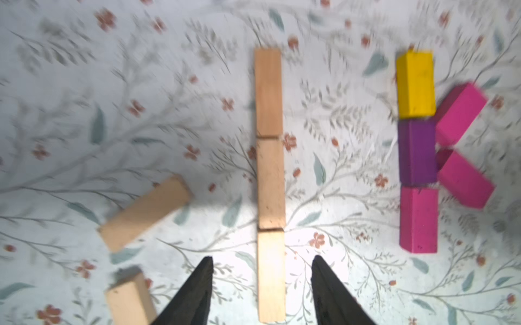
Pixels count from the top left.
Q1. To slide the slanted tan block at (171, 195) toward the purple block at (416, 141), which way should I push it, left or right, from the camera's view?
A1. right

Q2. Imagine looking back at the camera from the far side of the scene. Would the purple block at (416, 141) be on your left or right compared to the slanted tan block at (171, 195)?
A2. left

